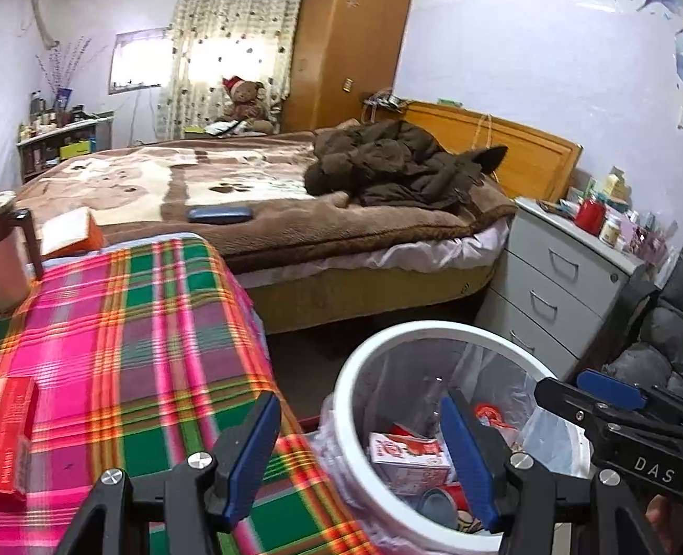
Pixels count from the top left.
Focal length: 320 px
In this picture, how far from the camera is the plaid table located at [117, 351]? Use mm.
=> approximately 232 mm
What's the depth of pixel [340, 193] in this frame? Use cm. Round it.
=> approximately 86 cm
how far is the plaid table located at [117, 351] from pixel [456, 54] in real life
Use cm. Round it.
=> approximately 196 cm
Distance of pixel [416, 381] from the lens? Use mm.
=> approximately 335 mm
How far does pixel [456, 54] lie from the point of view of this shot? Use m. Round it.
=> approximately 1.41 m
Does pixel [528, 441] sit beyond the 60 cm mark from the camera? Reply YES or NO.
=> NO
